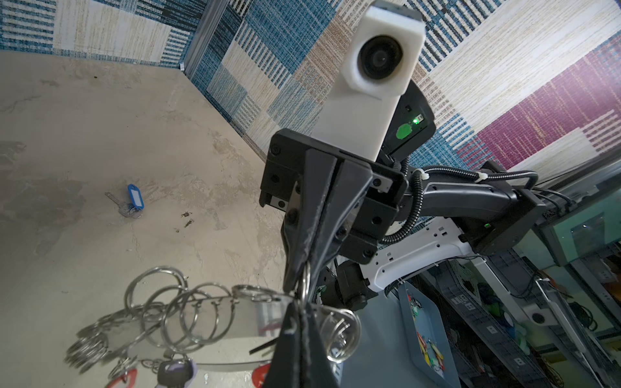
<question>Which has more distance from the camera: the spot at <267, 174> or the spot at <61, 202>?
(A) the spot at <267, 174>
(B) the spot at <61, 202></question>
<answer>(B) the spot at <61, 202></answer>
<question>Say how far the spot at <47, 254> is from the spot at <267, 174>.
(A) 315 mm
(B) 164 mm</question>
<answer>(A) 315 mm</answer>
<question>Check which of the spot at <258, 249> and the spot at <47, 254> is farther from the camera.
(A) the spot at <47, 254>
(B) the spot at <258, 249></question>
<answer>(B) the spot at <258, 249></answer>
